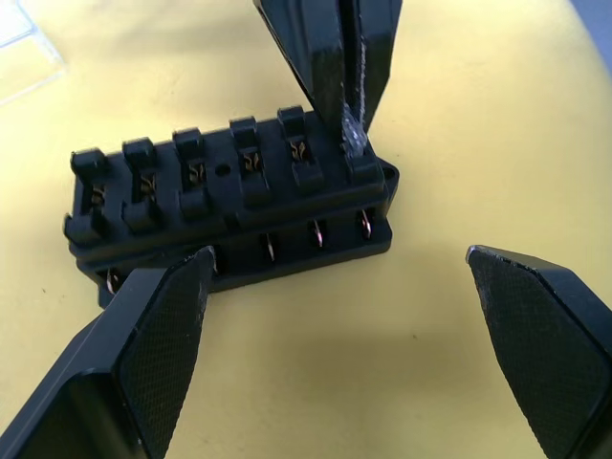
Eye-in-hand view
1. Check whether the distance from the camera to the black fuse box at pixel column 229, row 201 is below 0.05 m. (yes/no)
No.
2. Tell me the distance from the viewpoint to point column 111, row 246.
0.100 m.
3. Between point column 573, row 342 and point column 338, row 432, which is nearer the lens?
Point column 573, row 342.
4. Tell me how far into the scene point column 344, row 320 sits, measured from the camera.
0.107 m.
